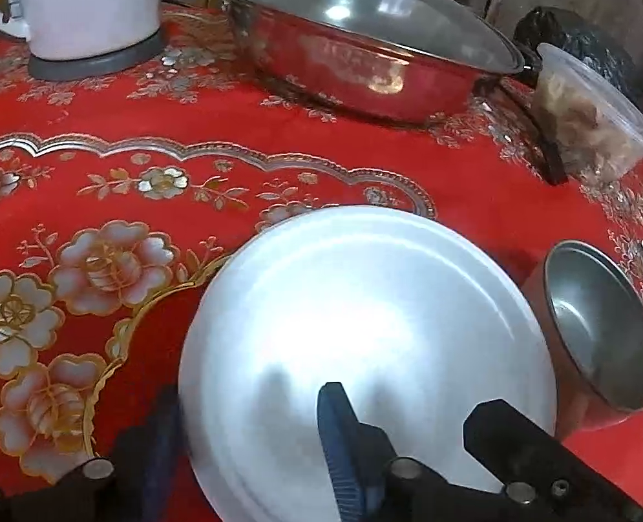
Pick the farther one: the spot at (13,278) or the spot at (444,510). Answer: spot at (13,278)
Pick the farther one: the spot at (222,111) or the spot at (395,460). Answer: spot at (222,111)
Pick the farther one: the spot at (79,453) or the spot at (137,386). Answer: spot at (137,386)
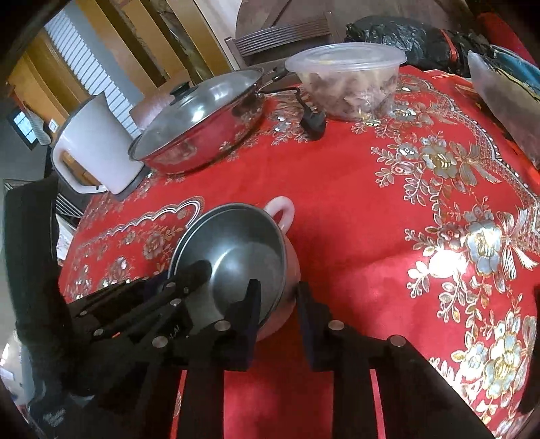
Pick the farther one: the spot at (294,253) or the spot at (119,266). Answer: spot at (119,266)
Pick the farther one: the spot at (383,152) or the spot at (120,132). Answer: spot at (120,132)
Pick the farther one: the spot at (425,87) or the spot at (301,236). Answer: spot at (425,87)
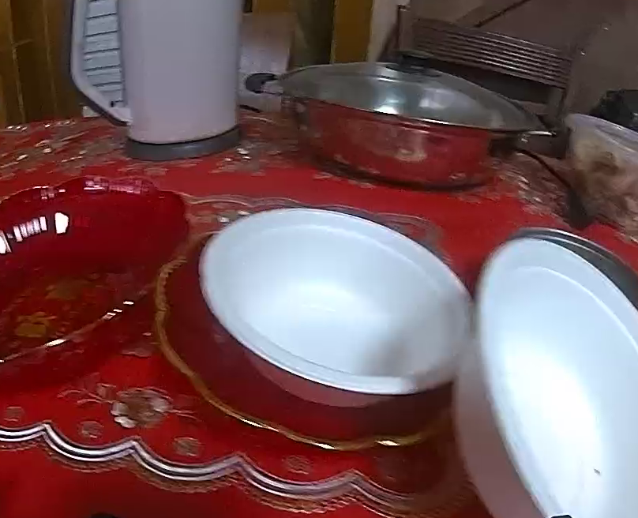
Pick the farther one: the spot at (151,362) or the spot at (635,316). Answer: spot at (151,362)
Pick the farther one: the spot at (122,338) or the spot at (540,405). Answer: spot at (122,338)
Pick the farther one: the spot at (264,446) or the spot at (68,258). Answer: spot at (68,258)
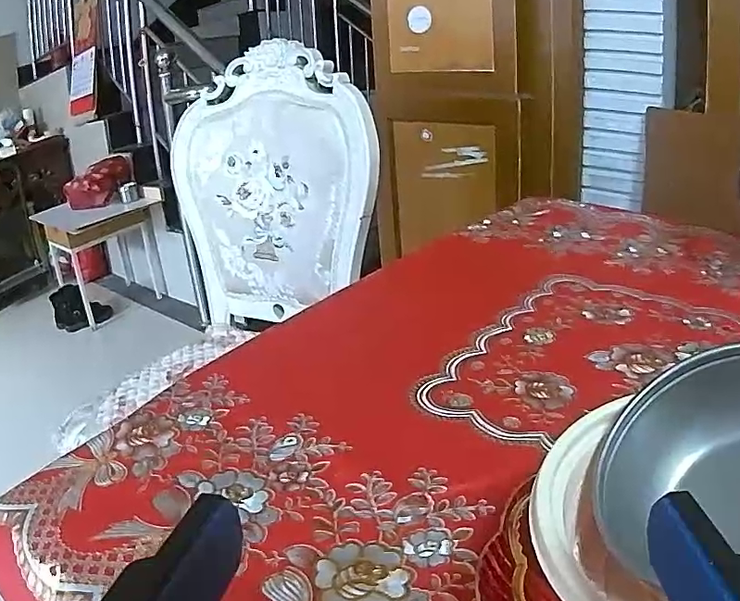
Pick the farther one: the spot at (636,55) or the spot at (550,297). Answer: spot at (636,55)
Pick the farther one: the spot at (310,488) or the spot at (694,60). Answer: spot at (694,60)
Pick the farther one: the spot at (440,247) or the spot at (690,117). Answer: spot at (690,117)
